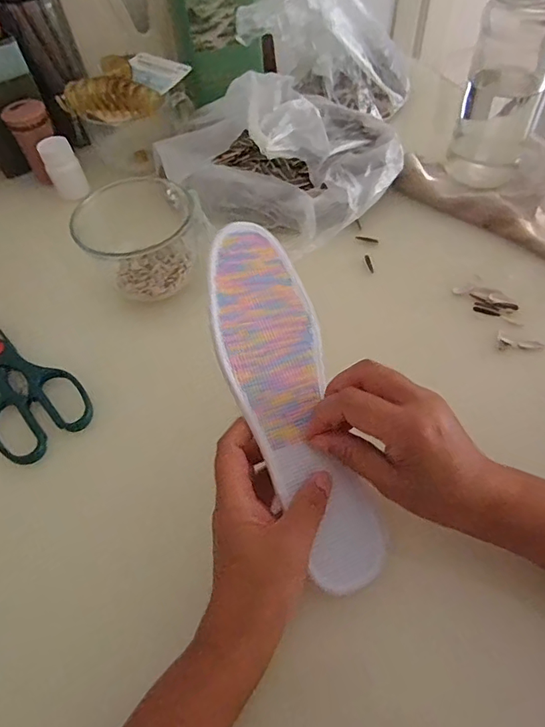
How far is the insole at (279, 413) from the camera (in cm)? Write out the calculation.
Endpoints: (231, 224), (348, 594)
Real size ≈ 25.6 cm
Apparent size = √((348 - 231)² + (594 - 224)²) = 388 px
Focal length ≈ 460 px
Depth = focal length · real size / apparent size = 460 · 25.6 / 388 = 30.4 cm
